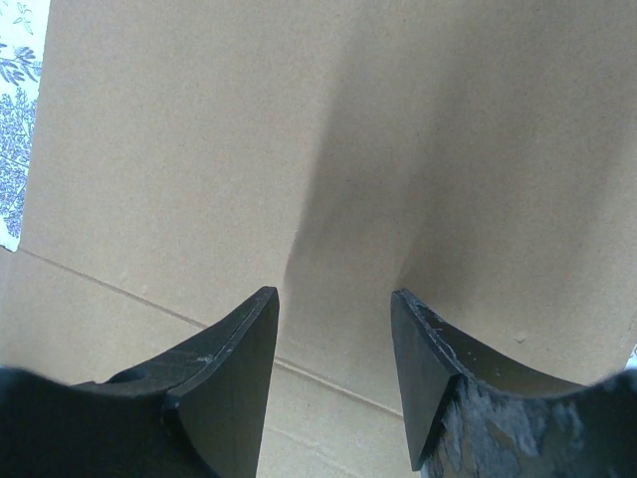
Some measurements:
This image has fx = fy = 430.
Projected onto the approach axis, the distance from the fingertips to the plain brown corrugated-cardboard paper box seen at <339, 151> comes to 4.4 centimetres.
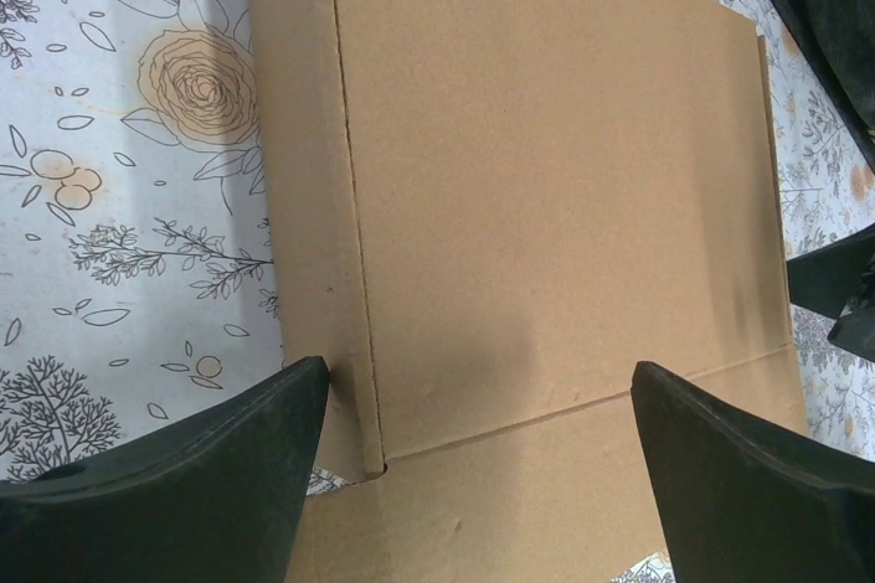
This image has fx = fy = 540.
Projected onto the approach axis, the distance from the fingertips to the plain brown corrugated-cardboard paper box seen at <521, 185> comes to 6.4 centimetres.
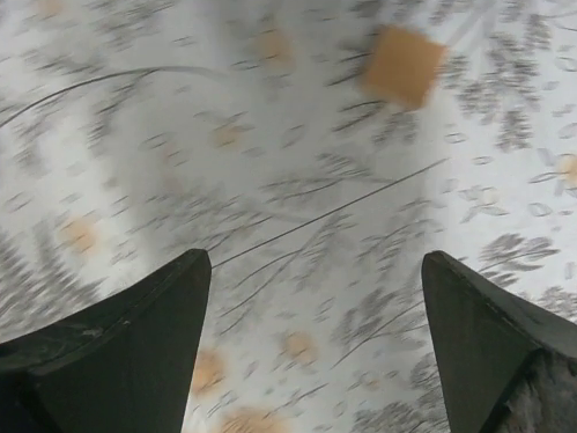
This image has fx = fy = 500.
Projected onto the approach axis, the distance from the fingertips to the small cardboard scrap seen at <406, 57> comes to 9.3 centimetres.
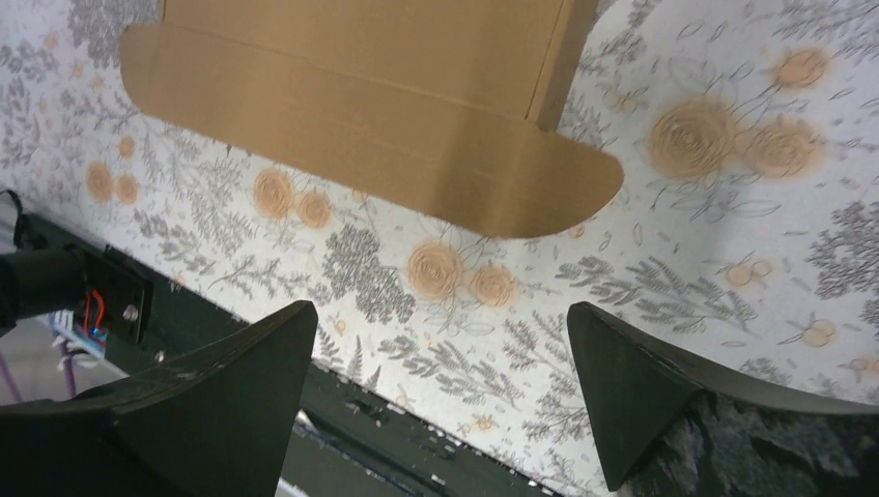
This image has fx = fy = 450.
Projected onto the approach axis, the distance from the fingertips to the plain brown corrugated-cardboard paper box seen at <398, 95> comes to 13.1 centimetres.
